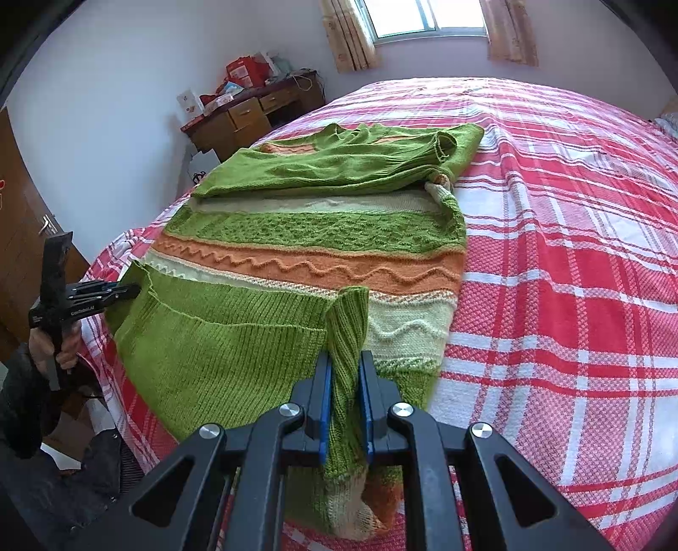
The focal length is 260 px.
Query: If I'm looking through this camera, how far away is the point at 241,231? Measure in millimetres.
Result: Its depth is about 250 millimetres.
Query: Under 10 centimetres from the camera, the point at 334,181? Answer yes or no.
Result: no
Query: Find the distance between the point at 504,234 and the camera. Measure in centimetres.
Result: Looks like 14.9 centimetres.
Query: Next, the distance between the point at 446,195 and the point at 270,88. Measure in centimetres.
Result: approx 206.1 centimetres
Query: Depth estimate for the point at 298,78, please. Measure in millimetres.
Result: About 1640 millimetres.
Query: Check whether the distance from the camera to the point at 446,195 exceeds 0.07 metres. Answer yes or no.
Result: yes
